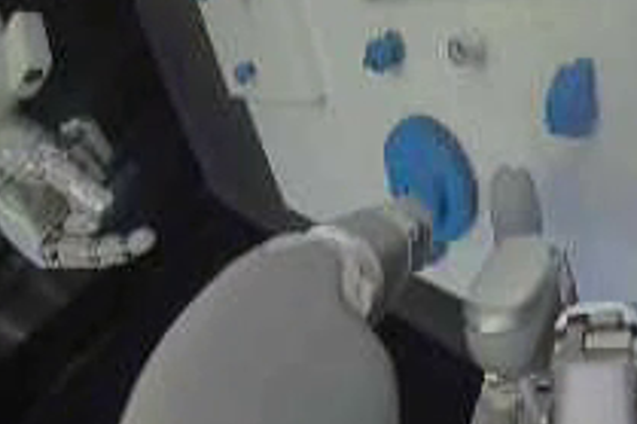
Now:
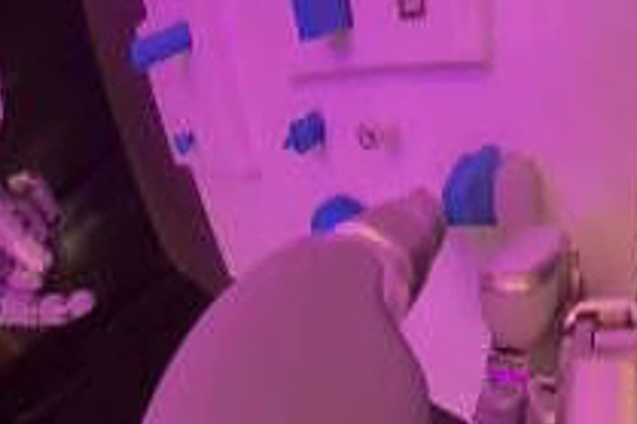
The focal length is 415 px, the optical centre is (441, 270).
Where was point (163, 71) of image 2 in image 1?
[216, 4]
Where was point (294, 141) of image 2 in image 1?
[371, 62]
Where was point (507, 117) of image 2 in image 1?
[604, 33]
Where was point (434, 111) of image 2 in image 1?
[527, 26]
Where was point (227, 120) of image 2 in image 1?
[294, 45]
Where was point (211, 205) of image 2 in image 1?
[270, 135]
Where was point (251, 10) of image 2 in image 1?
out of view
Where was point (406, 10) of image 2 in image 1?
out of view
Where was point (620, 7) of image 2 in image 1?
out of view
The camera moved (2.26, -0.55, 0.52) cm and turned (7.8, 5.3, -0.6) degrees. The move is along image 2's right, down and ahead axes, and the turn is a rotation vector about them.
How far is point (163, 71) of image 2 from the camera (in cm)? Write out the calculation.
In image 1: (216, 4)
Lens distortion: too large to triangulate
Estimated depth: about 27.3 cm
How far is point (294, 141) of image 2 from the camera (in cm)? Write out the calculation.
In image 1: (371, 62)
Lens distortion: too large to triangulate
Estimated depth: about 19.4 cm
